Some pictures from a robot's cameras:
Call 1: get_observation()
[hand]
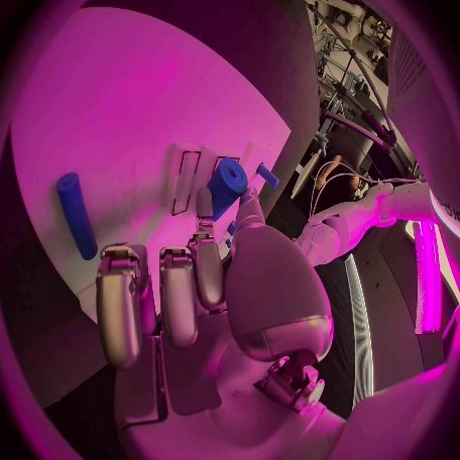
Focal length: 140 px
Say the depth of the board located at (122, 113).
approx. 5 cm
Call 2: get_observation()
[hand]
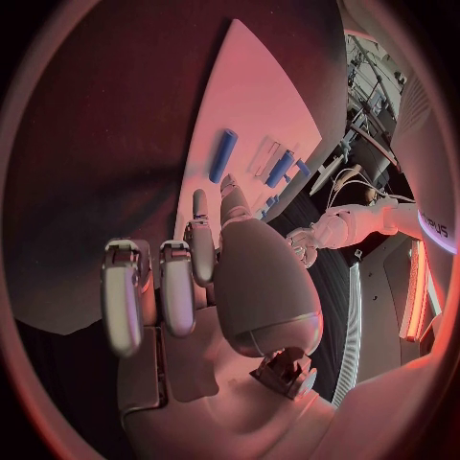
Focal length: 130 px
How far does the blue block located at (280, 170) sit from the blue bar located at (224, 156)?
approx. 13 cm
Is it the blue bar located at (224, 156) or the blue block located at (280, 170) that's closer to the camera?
the blue bar
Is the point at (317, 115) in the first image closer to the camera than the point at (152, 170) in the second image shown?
nope
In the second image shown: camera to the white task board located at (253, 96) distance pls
approx. 10 cm
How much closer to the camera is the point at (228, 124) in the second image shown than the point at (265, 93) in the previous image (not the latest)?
2 cm
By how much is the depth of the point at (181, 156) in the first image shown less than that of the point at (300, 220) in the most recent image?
161 cm
